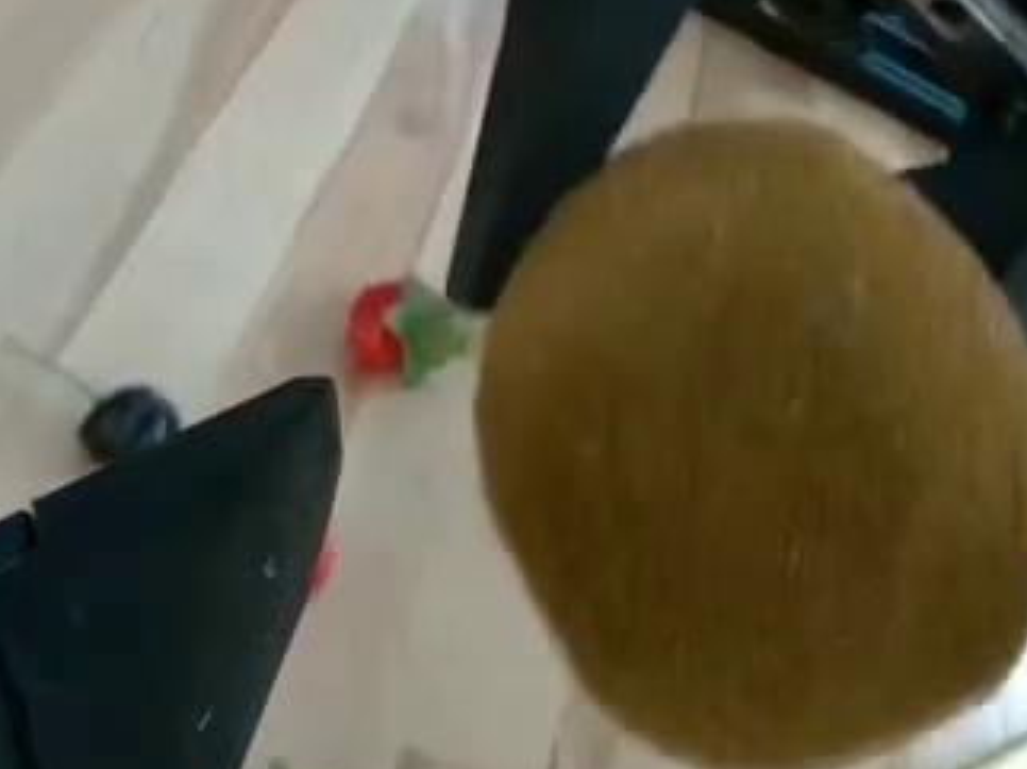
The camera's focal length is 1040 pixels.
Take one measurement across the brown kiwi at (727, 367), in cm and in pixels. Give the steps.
Actual size ≈ 6.0 cm
Edge pixels: (616, 156), (918, 729)
Size in pixels = √((918 − 616)² + (729 − 156)²) = 648 px
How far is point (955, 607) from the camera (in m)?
0.08
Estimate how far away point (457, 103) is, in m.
0.45
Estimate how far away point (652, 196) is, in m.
0.10
